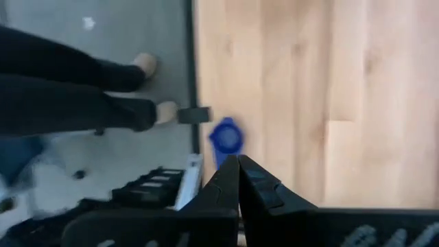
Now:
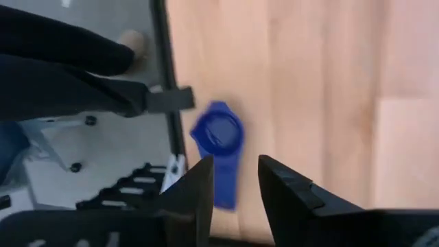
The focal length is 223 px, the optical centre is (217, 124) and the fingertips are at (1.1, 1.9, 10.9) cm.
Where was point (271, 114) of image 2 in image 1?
[262, 128]
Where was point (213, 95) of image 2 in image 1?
[225, 113]
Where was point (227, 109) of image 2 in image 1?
[232, 123]
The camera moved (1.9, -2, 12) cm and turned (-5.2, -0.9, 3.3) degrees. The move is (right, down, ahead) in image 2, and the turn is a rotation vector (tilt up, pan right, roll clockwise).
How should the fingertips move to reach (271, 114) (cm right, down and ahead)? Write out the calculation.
Same point in image 1: (262, 128)
Lens distortion: small
With the camera's turn undone = (262, 128) rotated by (5.2, 0.9, -3.3) degrees = (265, 105)
Shift in y = 105 − 114 = -9 px, too small to triangulate
Depth by eye ≈ 22.8 cm
Right of the camera = (x − centre x) × depth ÷ focal length = (271 − 217) × 22.8 ÷ 223 = 5.5 cm
Down from the camera = (y − centre y) × depth ÷ focal length = (114 − 124) × 22.8 ÷ 223 = -1.0 cm
Offset = (right, down, depth) − fingertips = (5.5, -1.0, 22.8) − (1.1, 1.9, 10.9) = (4.4, -2.9, 11.9) cm
Between the fingers? no
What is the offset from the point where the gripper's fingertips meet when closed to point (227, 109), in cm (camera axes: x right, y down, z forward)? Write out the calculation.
Same point in image 1: (232, 123)
Lens distortion: small
With the camera's turn undone = (232, 123) rotated by (5.2, 0.9, -3.3) degrees = (235, 102)
Shift in x = 235 − 227 = 8 px, too small to triangulate
Depth by eye ≈ 22.0 cm
Right of the camera = (x − centre x) × depth ÷ focal length = (227 − 217) × 22.0 ÷ 223 = 1.0 cm
Down from the camera = (y − centre y) × depth ÷ focal length = (109 − 124) × 22.0 ÷ 223 = -1.5 cm
Offset = (right, down, depth) − fingertips = (1.0, -1.5, 22.0) − (1.1, 1.9, 10.9) = (-0.1, -3.4, 11.1) cm
Between the fingers? no
